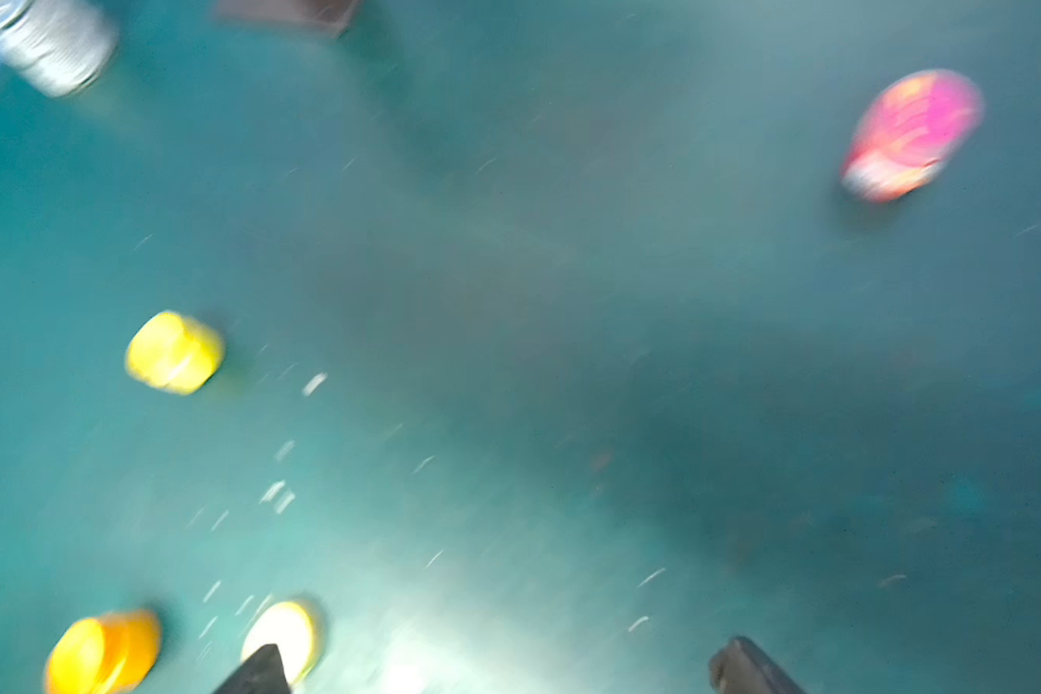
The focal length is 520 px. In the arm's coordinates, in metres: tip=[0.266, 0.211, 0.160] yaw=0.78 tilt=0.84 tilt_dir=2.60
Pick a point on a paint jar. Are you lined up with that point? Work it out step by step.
Paint jar: pixel (105, 654)
Spot straight below the gripper: (585, 625)
Gap right in the image ~ -0.236 m
Gap up in the image ~ -0.017 m
Image right, in the arm's axes = (cos(yaw), sin(yaw)) = (cos(0.78), sin(0.78)) = (0.711, 0.703)
Image up, in the arm's axes = (-sin(yaw), cos(yaw)) = (-0.703, 0.711)
Move = gap right * image right + gap up * image up = -0.236 * (0.711, 0.703) + (-0.017) * (-0.703, 0.711) = (-0.156, -0.178) m
New position = tip + move = (0.266, 0.211) + (-0.156, -0.178) = (0.110, 0.033) m
Distance to move = sqrt((-0.156)**2 + (-0.178)**2) = 0.237 m
Lined up (within 0.02 m)? 0.237 >= 0.02, so no
